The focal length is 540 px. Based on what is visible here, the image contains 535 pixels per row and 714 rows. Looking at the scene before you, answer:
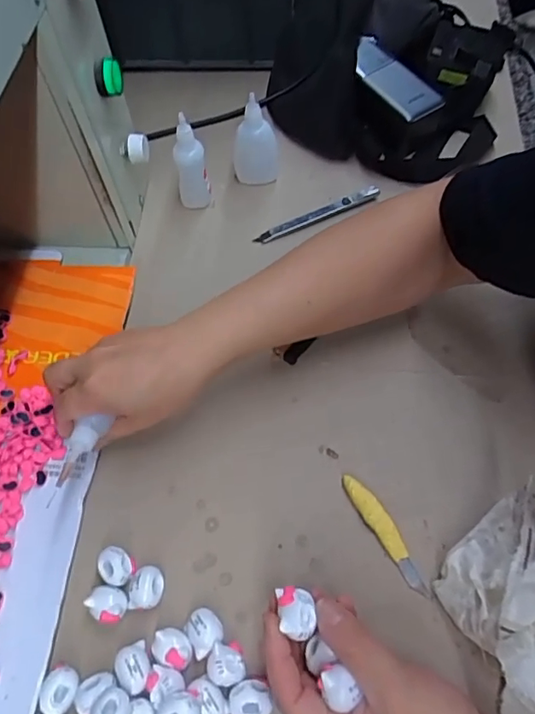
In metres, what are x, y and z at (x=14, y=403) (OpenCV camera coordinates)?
(-0.197, 0.036, 0.411)

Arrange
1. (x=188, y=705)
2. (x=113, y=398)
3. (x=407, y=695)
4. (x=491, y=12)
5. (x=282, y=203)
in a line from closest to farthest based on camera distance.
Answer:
(x=407, y=695) → (x=188, y=705) → (x=113, y=398) → (x=282, y=203) → (x=491, y=12)

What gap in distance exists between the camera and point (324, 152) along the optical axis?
574 mm

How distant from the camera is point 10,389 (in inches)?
16.64

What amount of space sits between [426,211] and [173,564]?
306mm

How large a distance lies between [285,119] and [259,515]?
1.391 ft

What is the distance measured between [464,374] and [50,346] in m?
0.343

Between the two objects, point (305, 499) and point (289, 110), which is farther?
point (289, 110)

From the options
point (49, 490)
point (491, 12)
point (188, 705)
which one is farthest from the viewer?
point (491, 12)

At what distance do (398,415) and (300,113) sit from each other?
0.358 m

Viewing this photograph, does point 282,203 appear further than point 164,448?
Yes

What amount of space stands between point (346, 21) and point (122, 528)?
58.3 centimetres

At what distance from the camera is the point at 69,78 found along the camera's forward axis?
0.368m

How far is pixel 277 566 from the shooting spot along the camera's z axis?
0.370 meters

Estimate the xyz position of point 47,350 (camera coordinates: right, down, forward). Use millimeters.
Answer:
(-184, -6, 442)

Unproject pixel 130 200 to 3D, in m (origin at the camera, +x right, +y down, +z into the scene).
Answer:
(-0.136, -0.156, 0.525)

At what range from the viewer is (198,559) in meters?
0.377

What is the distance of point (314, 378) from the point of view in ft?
1.450

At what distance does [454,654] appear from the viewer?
0.339m

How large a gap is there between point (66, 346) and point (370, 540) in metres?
0.282

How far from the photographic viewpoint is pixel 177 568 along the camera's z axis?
1.232ft

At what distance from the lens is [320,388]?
0.438 m

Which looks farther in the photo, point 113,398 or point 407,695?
point 113,398
